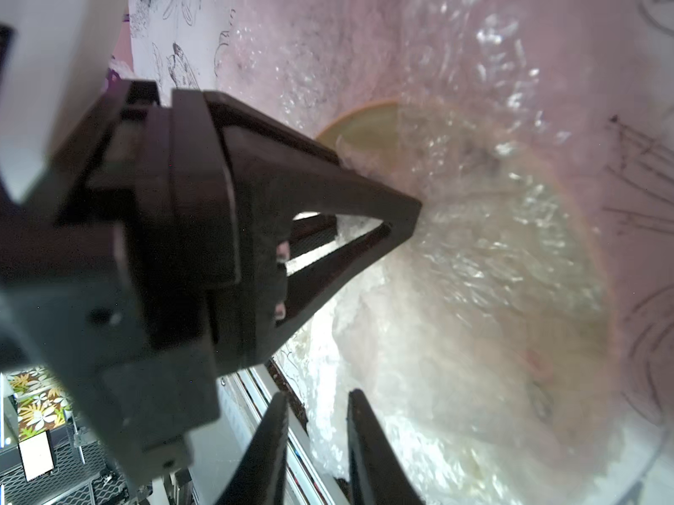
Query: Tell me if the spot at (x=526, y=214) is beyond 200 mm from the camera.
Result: no
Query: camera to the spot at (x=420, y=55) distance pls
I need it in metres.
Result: 0.113 m
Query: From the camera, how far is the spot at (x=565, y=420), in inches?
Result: 3.8 in
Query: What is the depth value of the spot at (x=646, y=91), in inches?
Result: 3.0 in
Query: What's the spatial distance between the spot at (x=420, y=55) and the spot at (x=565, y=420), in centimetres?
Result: 12.9 cm
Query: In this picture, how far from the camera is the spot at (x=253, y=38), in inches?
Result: 7.3 in
